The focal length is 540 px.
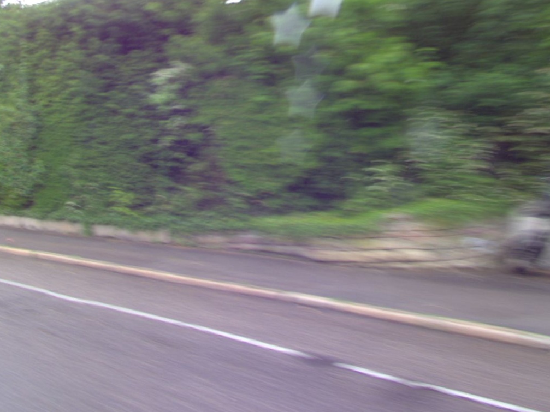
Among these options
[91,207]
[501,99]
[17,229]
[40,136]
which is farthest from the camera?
[17,229]

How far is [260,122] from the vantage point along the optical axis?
9351 mm

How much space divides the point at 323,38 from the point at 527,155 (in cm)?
347

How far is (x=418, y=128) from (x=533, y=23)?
7.14ft

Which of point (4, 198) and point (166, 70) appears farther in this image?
point (4, 198)

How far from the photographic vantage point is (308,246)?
8866 mm

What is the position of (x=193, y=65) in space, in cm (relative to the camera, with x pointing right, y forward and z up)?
(-156, 1023, 263)

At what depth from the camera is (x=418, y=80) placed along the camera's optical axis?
8467 millimetres

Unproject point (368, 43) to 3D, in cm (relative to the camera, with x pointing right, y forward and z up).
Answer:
(143, 859, 244)

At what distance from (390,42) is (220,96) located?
304 centimetres

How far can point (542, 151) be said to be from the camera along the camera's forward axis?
342 inches

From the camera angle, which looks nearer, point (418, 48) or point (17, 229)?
point (418, 48)

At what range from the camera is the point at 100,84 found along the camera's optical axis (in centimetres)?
1158

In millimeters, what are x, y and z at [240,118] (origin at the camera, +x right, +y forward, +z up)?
(-613, 9563, 1502)

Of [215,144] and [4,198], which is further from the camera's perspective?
[4,198]

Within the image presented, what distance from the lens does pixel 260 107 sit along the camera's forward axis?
937 cm

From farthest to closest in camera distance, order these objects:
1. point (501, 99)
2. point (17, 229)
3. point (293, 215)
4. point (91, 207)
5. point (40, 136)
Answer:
point (17, 229) → point (40, 136) → point (91, 207) → point (293, 215) → point (501, 99)

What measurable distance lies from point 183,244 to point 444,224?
15.1ft

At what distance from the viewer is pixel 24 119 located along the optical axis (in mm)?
12887

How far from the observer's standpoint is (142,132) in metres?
11.0

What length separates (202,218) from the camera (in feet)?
33.0

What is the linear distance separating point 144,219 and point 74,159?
8.54 feet

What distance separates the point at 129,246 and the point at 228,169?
9.14 ft
